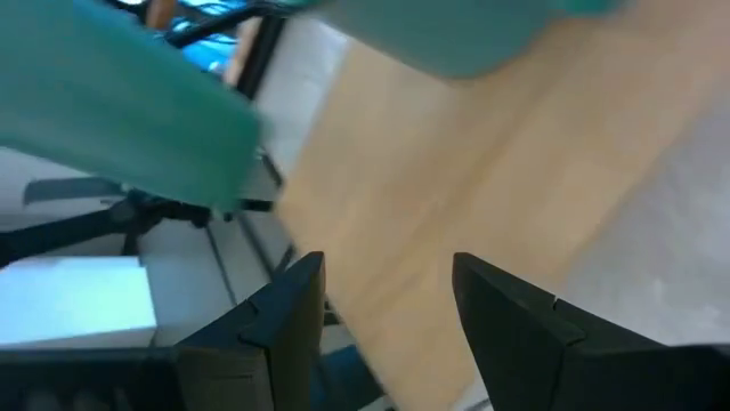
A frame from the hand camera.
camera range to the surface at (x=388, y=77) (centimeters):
22.1
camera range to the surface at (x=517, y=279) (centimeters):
8.7
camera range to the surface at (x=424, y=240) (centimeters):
19.0
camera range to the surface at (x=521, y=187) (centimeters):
15.7
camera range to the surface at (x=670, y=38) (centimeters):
12.5
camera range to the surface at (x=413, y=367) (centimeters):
18.6
